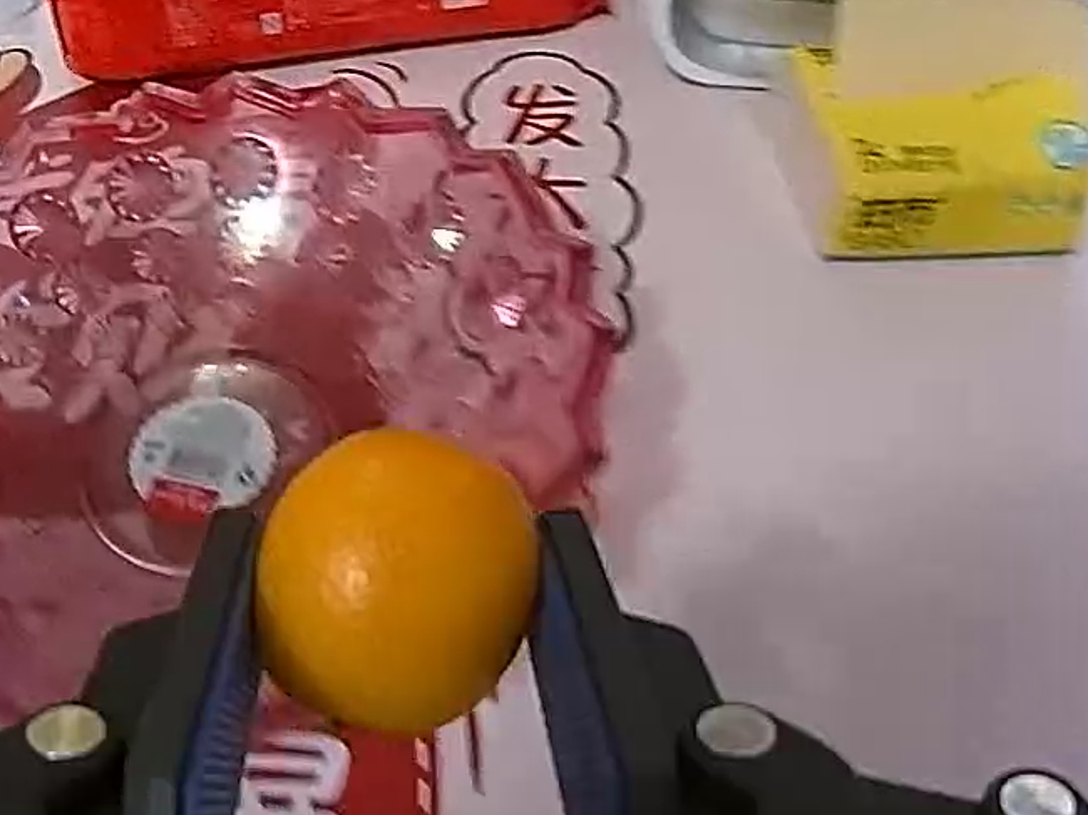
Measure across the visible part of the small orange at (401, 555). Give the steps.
Real size ≈ 3.3 cm
Edge pixels: (363, 727), (428, 436)
Size in pixels = √((428 − 363)² + (727 − 436)²) = 298 px
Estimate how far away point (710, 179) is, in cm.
45.7
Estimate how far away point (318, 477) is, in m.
0.111
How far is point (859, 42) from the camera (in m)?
0.408
